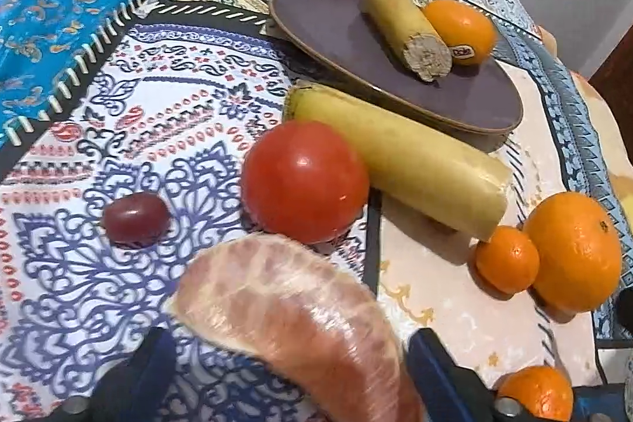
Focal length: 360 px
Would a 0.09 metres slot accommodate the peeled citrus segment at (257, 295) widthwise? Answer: yes
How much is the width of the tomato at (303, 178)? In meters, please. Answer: Close to 0.046 metres.
